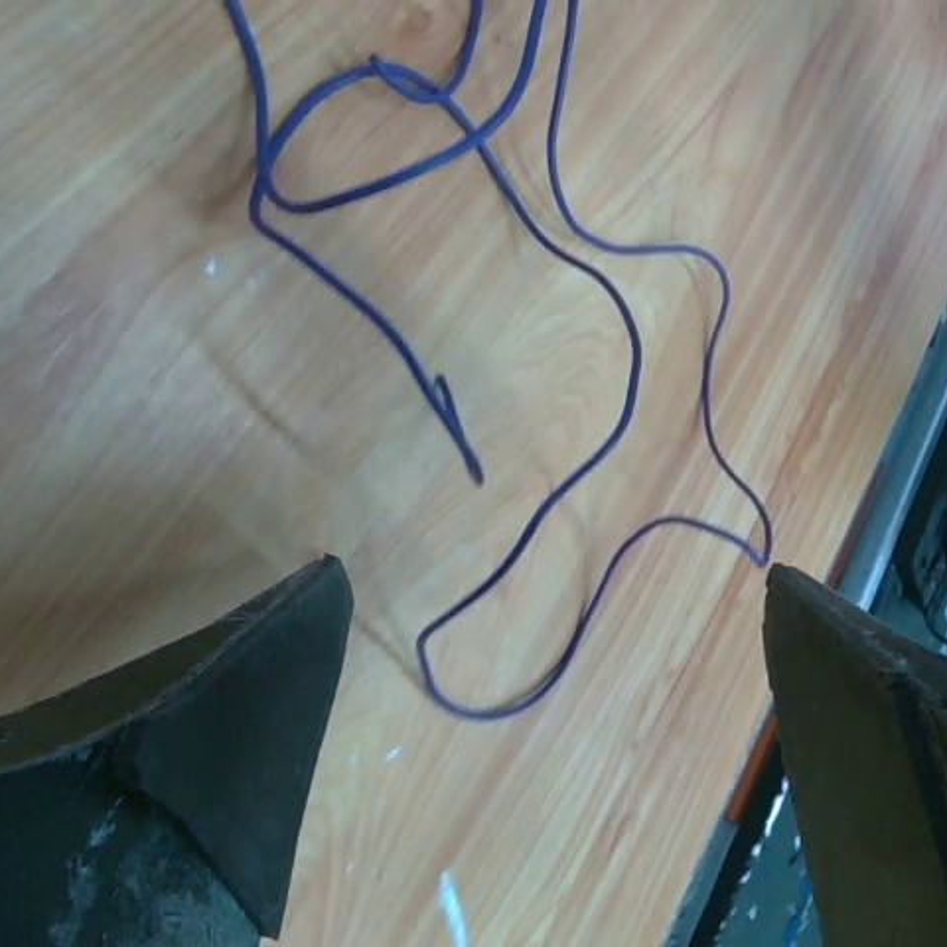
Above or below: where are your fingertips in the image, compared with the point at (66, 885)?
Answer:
Above.
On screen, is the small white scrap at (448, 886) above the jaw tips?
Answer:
No.
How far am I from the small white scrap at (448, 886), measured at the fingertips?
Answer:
Around 10.1 cm.
